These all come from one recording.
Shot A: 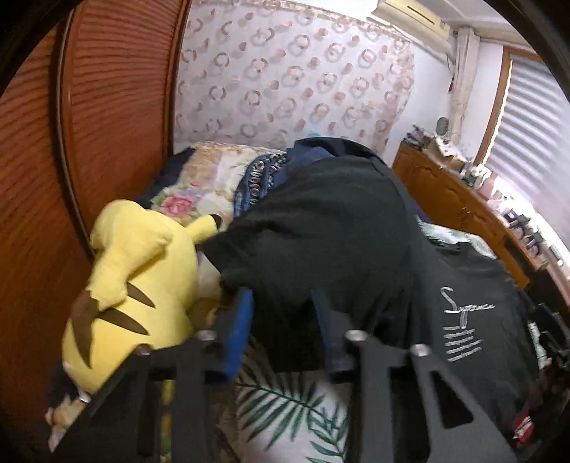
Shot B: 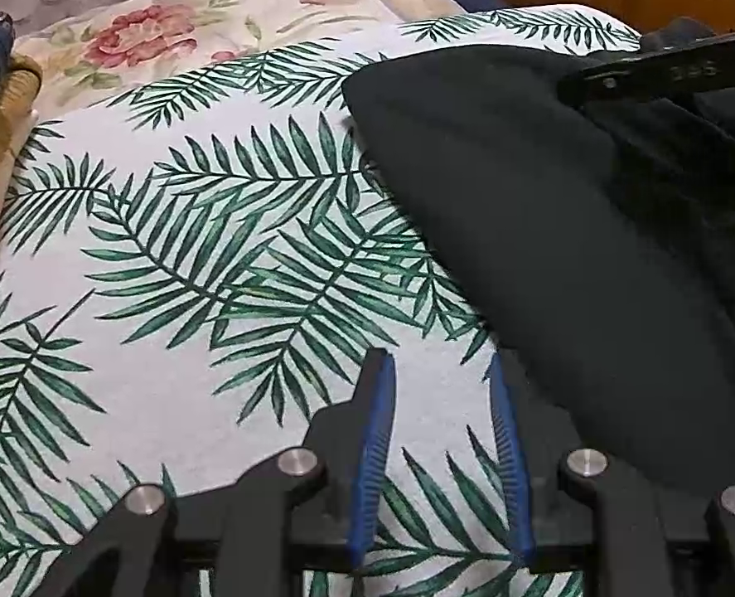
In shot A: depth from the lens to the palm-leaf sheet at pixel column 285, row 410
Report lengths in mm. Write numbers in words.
one hundred thirty millimetres

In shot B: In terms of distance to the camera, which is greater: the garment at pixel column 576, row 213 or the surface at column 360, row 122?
the surface at column 360, row 122

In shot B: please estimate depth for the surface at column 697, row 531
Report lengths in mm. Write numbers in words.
sixty-two millimetres

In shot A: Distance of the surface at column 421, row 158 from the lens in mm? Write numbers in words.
one thousand six hundred ninety-seven millimetres

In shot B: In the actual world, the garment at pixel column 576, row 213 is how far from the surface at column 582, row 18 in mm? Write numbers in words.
two hundred eighty-seven millimetres

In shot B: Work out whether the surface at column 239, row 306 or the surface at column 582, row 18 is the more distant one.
the surface at column 582, row 18

